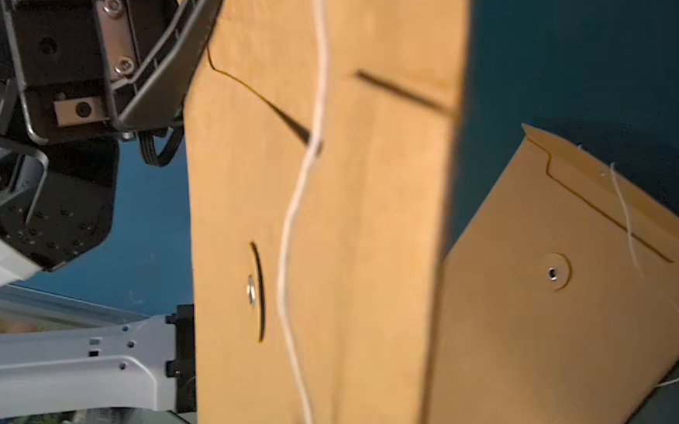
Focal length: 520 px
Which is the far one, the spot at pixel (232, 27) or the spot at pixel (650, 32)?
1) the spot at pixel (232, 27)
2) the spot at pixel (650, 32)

2)

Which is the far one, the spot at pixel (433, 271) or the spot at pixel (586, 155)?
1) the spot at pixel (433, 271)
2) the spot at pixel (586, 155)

2)

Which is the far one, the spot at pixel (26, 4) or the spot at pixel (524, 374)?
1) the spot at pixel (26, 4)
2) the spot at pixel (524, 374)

2)

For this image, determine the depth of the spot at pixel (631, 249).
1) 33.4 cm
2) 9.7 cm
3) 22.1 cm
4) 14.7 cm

1)

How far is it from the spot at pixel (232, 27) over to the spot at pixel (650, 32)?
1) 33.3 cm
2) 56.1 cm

1)

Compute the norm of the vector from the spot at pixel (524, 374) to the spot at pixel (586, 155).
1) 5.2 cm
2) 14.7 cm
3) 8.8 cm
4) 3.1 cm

2)

